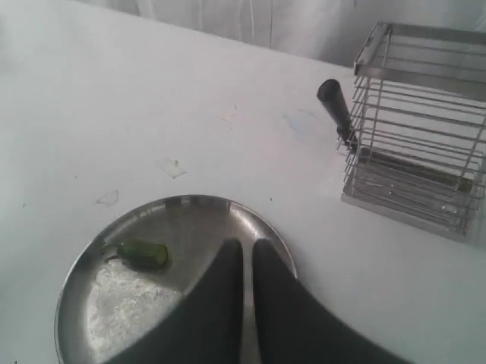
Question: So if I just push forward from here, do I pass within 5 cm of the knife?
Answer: no

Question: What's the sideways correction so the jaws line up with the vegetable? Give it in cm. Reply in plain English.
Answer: Probably 12 cm to the left.

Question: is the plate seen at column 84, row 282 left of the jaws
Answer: yes

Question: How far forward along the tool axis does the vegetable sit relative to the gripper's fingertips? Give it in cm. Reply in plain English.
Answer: 28 cm.

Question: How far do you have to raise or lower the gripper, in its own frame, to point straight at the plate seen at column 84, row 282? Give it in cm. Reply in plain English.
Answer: Move 20 cm down.

